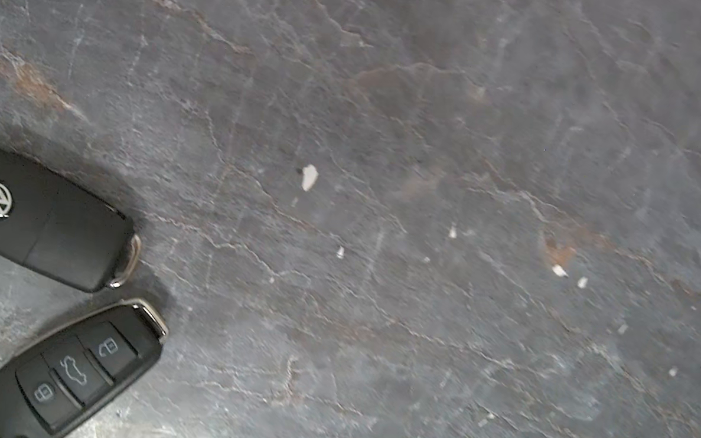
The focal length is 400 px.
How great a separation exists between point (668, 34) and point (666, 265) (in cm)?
10.4

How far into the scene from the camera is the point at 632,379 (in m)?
0.232

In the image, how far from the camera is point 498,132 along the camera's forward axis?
0.665 ft

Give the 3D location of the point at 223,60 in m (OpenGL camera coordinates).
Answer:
(-0.053, 0.061, -0.160)

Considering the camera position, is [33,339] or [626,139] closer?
[33,339]

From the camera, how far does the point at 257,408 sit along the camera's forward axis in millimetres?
167

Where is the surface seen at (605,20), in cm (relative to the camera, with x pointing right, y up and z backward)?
(11.2, 8.4, -22.0)

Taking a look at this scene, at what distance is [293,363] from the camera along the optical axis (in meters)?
0.172

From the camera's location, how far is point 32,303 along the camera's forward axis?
0.440ft

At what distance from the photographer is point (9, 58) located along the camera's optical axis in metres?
0.132

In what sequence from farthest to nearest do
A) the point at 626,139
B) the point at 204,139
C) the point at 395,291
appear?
the point at 626,139 > the point at 395,291 > the point at 204,139

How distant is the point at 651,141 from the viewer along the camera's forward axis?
23.1cm

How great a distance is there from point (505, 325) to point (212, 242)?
143 mm

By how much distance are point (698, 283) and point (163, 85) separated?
10.87 inches

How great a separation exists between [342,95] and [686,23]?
173 millimetres

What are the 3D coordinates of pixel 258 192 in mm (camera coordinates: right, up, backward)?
(-40, 11, -166)

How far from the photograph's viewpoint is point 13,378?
11.8 cm

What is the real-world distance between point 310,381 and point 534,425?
0.383ft

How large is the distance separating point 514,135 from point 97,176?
0.604 ft

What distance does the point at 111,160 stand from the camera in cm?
14.5

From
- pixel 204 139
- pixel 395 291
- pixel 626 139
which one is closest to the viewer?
pixel 204 139

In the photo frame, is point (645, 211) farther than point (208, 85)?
Yes
